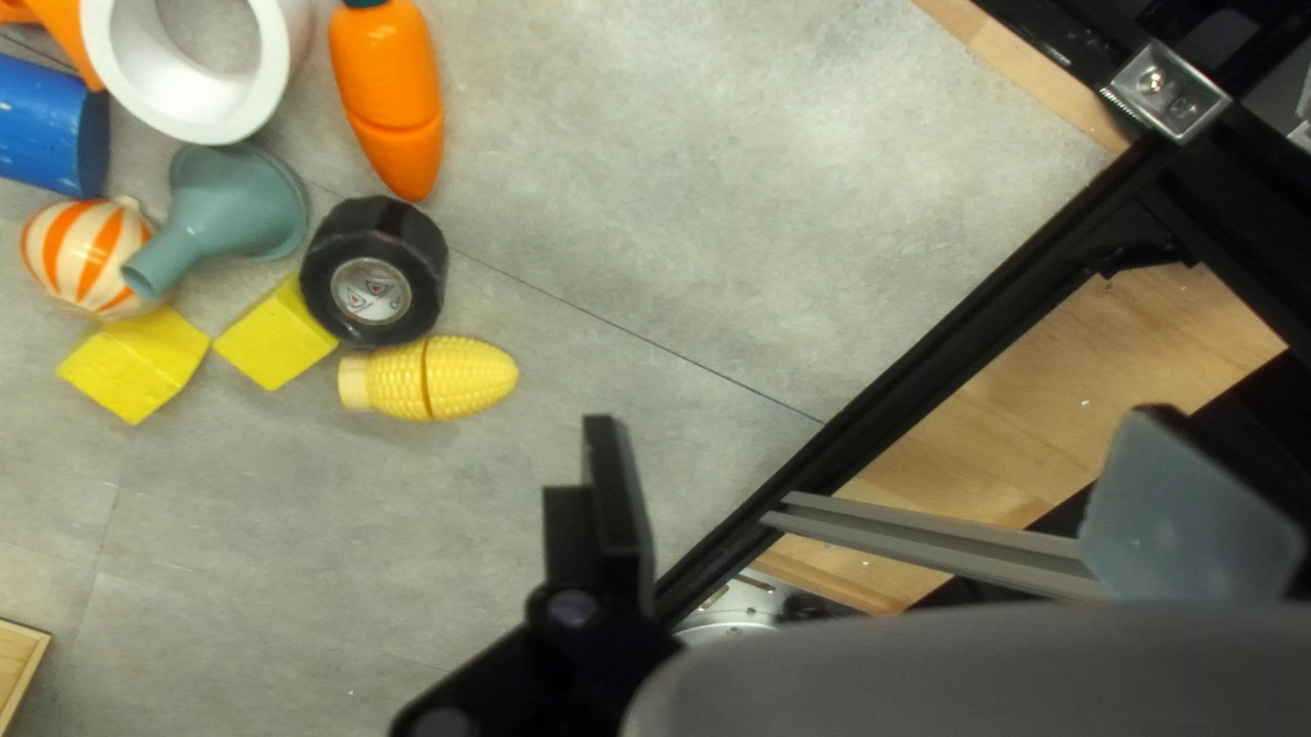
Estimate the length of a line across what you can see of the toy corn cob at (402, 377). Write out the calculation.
Actual span ≈ 8.0 cm
Edges: (338, 377), (518, 377)
Span in the image = 518 - 338 = 180 px
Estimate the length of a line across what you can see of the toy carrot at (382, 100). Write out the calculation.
Actual span ≈ 3.4 cm
Edges: (344, 109), (441, 88)
Span in the image = √((441 - 344)² + (109 - 88)²) = 99 px
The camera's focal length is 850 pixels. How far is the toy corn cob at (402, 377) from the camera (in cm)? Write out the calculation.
Depth = focal length × actual span / span in the image = 850 × 8.0 / 180 = 37.8 cm
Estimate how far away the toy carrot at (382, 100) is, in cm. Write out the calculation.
Depth = focal length × actual span / span in the image = 850 × 3.4 / 99 = 29.2 cm
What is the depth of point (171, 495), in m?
0.478
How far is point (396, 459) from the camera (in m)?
0.449
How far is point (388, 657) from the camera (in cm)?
58.8
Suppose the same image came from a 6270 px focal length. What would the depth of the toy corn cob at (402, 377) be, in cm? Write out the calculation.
Depth = focal length × actual span / span in the image = 6270 × 8.0 / 180 = 278.7 cm
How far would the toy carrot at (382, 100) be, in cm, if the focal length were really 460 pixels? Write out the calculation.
Depth = focal length × actual span / span in the image = 460 × 3.4 / 99 = 15.8 cm
